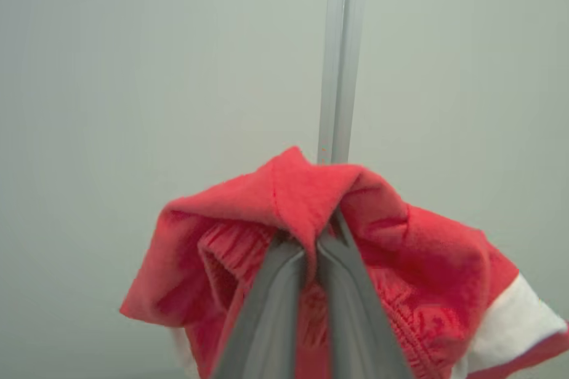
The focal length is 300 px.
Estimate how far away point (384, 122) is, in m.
0.660
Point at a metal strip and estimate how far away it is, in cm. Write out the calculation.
Pixel: (330, 151)
Opposite edges: (323, 67), (356, 70)
Apparent size = √((356 - 323)² + (70 - 67)²) = 33 px
Physical size ≈ 7.0 cm
Distance = focal length · physical size / apparent size = 300 · 7.0 / 33 = 63.6 cm
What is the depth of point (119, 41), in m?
0.491
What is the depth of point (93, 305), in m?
0.605
